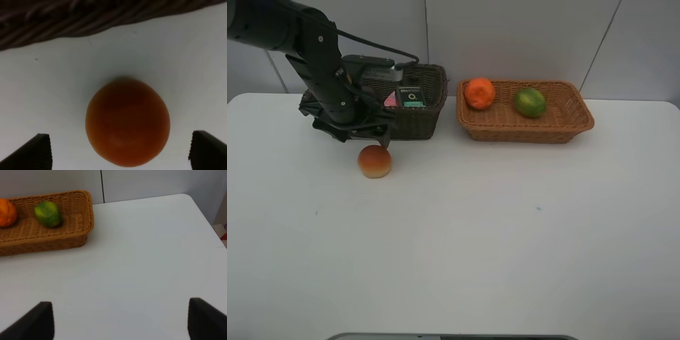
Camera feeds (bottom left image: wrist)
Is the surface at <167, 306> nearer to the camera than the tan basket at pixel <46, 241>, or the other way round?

The surface at <167, 306>

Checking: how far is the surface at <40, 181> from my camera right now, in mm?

596 millimetres

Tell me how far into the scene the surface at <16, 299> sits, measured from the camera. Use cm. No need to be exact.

45 centimetres

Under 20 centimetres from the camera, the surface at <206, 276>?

No

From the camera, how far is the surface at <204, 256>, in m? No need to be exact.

0.49 metres

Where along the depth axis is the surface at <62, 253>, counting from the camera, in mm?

533 millimetres

